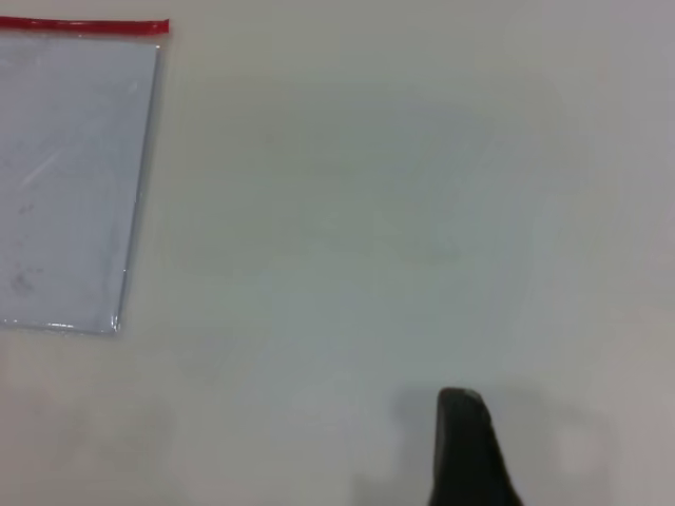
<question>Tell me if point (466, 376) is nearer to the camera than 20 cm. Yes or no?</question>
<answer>no</answer>
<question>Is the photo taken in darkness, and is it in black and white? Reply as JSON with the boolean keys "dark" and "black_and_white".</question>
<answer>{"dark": false, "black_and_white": false}</answer>
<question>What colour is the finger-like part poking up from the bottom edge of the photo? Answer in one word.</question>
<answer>Black</answer>
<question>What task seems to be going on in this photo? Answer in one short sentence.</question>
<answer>It isn't certain, but the robot may be about to handle the clear plastic bag lying on the pale surface.</answer>
